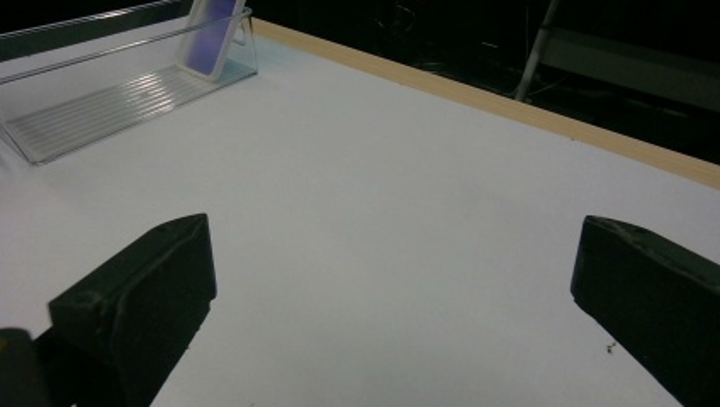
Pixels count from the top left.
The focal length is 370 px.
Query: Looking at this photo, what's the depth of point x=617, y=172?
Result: approximately 13.1 inches
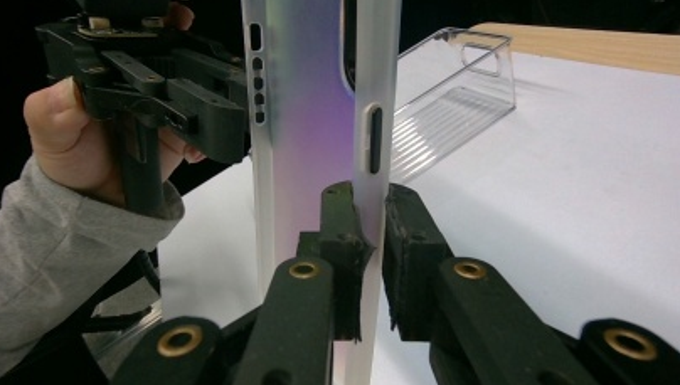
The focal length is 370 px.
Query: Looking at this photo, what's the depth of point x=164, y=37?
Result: approximately 8.7 inches
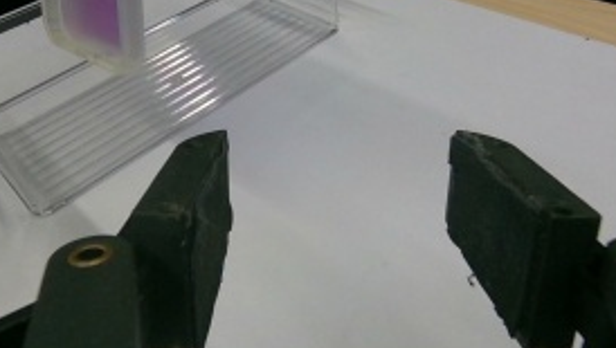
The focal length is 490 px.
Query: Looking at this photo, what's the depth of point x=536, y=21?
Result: approximately 15.5 inches
